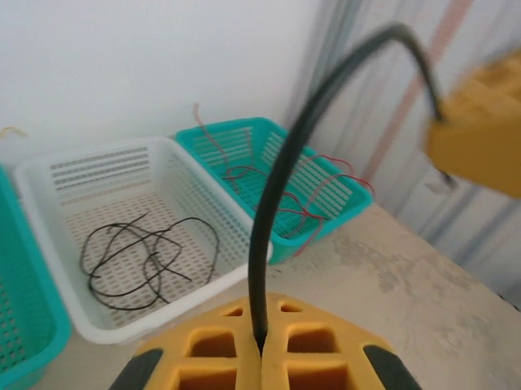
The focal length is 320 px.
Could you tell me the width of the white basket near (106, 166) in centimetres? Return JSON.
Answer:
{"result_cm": 26.7}
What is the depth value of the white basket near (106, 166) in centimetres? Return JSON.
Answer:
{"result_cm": 57.2}
